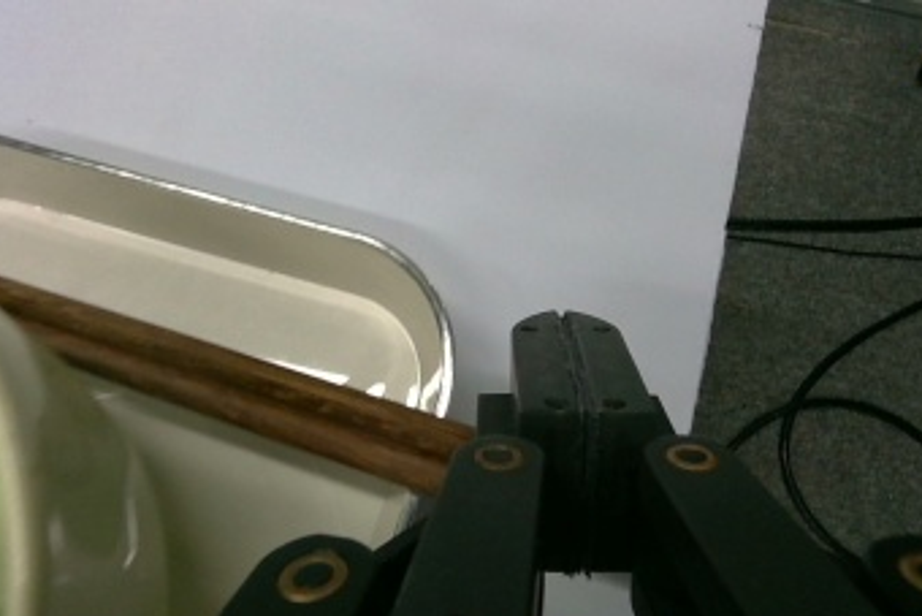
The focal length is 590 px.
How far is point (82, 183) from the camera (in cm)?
13.4
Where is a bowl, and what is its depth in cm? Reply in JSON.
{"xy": [23, 519], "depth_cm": 5.9}
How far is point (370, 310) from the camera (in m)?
0.137
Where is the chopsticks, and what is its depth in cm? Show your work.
Position in the image: (212, 381)
Endpoints: (184, 406), (206, 342)
Span in pixels = √((206 - 184)² + (406 - 342)²) = 68 px
Physical span ≈ 1.5 cm
Depth = focal length × physical span / span in pixels = 590 × 1.5 / 68 = 13.0 cm
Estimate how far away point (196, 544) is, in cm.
12.0
